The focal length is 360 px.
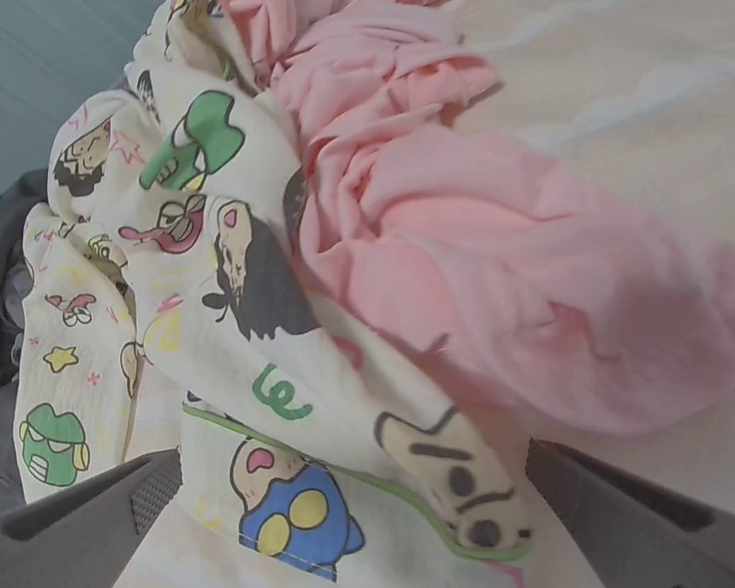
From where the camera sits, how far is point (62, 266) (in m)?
0.174

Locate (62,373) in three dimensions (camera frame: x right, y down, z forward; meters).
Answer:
(-0.183, 0.051, 0.175)

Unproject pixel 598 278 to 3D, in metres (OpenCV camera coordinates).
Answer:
(0.061, -0.003, 0.087)

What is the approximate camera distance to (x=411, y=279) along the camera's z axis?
0.100m

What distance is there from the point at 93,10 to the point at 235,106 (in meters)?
1.442

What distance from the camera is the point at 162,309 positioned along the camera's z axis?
0.445 feet

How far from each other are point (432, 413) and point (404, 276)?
0.124 feet

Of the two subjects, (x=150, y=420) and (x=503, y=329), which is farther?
(x=150, y=420)

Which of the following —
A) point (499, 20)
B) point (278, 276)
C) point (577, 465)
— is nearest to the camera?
point (577, 465)

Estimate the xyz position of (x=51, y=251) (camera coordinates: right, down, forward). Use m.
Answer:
(-0.196, -0.024, 0.178)

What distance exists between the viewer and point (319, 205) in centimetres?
12.4

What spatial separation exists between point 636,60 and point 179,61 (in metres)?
0.196

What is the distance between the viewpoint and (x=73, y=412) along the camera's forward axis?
0.558ft

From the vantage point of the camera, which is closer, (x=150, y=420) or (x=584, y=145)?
(x=584, y=145)

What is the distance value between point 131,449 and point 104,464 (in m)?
0.021

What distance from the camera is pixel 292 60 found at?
0.161 meters

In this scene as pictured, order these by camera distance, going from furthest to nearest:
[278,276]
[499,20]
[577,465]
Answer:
[499,20], [278,276], [577,465]

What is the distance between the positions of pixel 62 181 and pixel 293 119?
17.2cm

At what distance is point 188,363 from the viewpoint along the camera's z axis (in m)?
0.120

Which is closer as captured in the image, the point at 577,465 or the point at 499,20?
the point at 577,465

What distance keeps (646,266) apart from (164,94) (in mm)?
182

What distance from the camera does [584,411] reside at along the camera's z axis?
0.080m

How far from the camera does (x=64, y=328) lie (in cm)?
18.9
